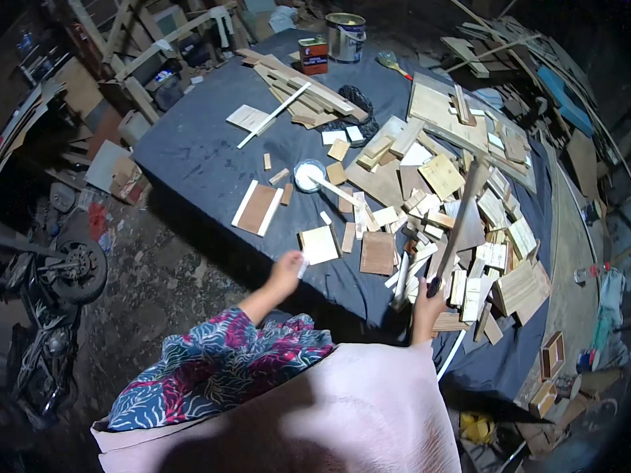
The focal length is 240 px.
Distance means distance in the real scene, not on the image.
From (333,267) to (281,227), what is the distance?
0.184 meters

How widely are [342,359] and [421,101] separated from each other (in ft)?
3.219

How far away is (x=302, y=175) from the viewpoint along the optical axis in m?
0.696

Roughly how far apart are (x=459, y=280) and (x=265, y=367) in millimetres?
586

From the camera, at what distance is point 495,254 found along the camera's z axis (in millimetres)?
583

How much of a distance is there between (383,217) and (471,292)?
343 mm

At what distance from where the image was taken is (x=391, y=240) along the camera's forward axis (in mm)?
638

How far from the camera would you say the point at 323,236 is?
66.1 centimetres

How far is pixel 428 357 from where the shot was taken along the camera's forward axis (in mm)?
390

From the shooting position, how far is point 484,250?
60.1 centimetres

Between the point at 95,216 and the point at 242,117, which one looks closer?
the point at 242,117

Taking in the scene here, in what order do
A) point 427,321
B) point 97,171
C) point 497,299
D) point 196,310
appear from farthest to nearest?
point 97,171, point 196,310, point 497,299, point 427,321

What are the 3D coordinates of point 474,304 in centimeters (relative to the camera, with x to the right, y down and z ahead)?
(45.4, 18.9, 55.8)

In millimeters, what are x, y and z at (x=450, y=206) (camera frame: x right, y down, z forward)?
(404, -90, 637)

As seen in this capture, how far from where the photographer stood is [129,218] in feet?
5.075

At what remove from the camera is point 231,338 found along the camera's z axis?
0.364m

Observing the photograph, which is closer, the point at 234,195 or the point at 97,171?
the point at 234,195

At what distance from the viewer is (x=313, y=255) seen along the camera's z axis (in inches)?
25.14

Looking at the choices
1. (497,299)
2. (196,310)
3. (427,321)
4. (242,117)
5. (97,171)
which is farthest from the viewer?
(97,171)

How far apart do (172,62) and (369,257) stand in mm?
2566

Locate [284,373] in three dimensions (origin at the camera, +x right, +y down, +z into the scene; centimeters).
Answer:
(-3.0, 14.2, 22.0)

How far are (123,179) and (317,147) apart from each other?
1831 millimetres

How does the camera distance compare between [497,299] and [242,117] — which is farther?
[242,117]
